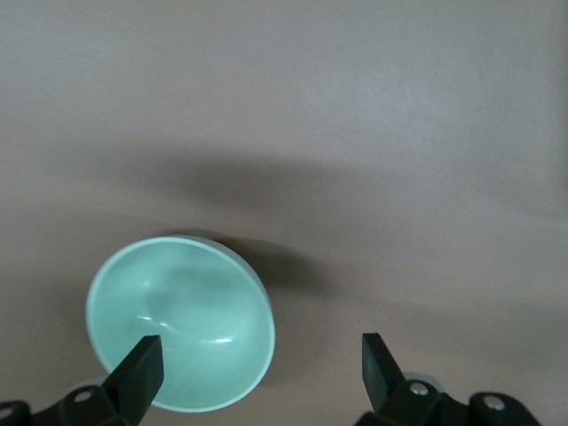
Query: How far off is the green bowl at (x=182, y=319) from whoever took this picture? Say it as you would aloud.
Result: Eleven inches
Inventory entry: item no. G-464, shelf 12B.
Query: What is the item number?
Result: G-464
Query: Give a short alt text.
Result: Mint-green bowl near a black robot gripper
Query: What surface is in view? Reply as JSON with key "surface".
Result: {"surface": "plain greyish-beige surface"}
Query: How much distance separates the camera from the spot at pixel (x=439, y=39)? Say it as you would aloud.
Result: Nine inches
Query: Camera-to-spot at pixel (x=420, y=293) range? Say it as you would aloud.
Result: Eleven inches
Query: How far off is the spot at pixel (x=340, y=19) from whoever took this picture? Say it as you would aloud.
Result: Nine inches
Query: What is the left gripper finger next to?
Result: The left gripper finger is next to a mint-green bowl.
